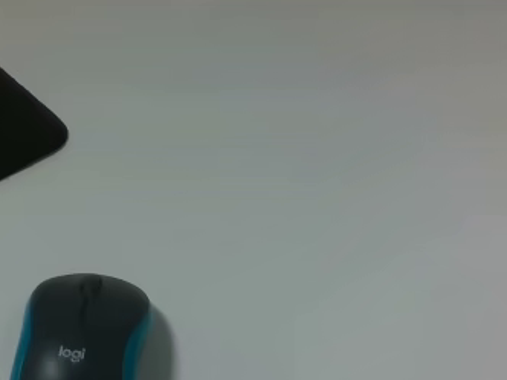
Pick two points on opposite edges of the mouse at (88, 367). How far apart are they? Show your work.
Physical size ≈ 5.1 cm
Opposite edges: (17, 352), (135, 377)
Size in the image = sqrt((135 - 17)^2 + (377 - 352)^2) = 121 px
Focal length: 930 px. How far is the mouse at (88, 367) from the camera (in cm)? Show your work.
Distance = focal length * physical size / size in the image = 930 * 5.1 / 121 = 39.2 cm
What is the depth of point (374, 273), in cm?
47.1
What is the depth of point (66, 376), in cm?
38.5
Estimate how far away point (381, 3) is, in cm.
61.9
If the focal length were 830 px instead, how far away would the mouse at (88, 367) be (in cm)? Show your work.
Distance = focal length * physical size / size in the image = 830 * 5.1 / 121 = 35.0 cm
